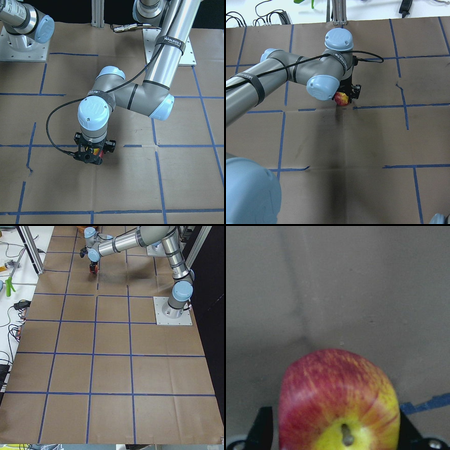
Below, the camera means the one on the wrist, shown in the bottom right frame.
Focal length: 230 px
end effector tip to the apple at pixel column 339, row 401 distance:
0.059m
